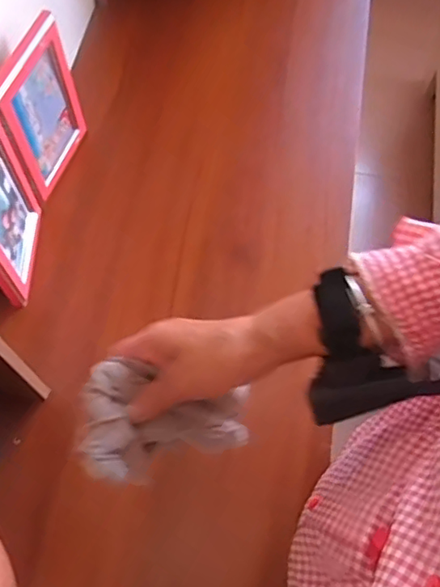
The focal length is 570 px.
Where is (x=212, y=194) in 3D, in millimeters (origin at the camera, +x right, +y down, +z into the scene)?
(-10, -136, 783)

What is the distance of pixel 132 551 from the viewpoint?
0.599 m

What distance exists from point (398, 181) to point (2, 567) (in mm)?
1575

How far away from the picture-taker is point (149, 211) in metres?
0.779

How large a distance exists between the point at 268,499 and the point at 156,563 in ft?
0.444

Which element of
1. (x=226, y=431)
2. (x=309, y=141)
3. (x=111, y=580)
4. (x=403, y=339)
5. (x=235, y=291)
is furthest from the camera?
(x=309, y=141)

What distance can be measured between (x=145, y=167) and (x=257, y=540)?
1.657 feet

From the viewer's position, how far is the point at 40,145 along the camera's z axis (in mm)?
725

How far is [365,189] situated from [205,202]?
1012 millimetres

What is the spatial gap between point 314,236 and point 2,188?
0.394 meters

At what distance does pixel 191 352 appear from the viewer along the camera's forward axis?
15.69 inches

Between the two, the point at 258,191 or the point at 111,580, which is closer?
the point at 111,580

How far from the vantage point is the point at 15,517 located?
0.586 m

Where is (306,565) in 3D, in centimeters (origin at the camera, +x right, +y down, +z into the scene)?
(6.2, 19.4, 40.5)

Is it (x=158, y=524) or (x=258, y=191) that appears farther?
(x=258, y=191)

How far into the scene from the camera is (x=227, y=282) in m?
0.732

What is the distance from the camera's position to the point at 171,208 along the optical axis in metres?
0.780

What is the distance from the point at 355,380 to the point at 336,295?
5.9 cm

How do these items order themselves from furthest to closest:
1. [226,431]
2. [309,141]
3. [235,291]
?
1. [309,141]
2. [235,291]
3. [226,431]

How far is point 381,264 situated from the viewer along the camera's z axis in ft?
1.256

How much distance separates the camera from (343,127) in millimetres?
838

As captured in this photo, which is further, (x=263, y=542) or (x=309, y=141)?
(x=309, y=141)

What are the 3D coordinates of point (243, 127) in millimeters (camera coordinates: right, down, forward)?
(33, -236, 810)
